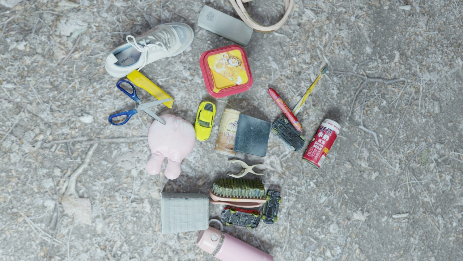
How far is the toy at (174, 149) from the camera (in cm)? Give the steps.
Endpoints: (170, 114), (170, 179)
Actual size ≈ 16.4 cm
Size in the image = 179 - 114 = 65 px
Focal length ≈ 330 px
Distance = focal length · actual size / size in the image = 330 · 16.4 / 65 = 83.3 cm
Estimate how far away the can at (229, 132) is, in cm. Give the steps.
Endpoints: (234, 109), (224, 154)
Actual size ≈ 11.9 cm
Size in the image = √((234 - 224)² + (154 - 109)²) = 46 px
Distance = focal length · actual size / size in the image = 330 · 11.9 / 46 = 85.4 cm
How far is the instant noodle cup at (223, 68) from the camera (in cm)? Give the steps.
Endpoints: (219, 47), (232, 94)
Actual size ≈ 12.2 cm
Size in the image = √((232 - 219)² + (94 - 47)²) = 49 px
Distance = focal length · actual size / size in the image = 330 · 12.2 / 49 = 82.2 cm
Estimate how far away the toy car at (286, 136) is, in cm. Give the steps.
Endpoints: (275, 120), (302, 148)
Actual size ≈ 10.5 cm
Size in the image = √((302 - 275)² + (148 - 120)²) = 39 px
Distance = focal length · actual size / size in the image = 330 · 10.5 / 39 = 88.8 cm
